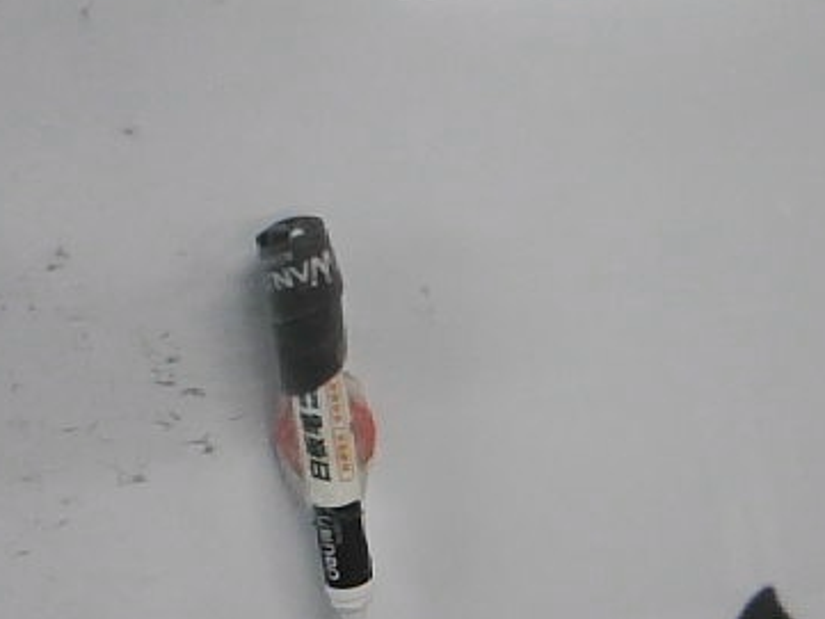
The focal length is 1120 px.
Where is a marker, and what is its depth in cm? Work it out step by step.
Pixel: (325, 421)
Edge pixels: (275, 444), (373, 435)
Size in pixels = √((373 - 275)² + (444 - 435)²) = 98 px
Physical size ≈ 2.9 cm
Depth = focal length × physical size / size in pixels = 1120 × 2.9 / 98 = 33.1 cm
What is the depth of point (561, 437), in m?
0.35
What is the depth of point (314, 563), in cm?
35.9
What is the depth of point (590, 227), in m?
0.33
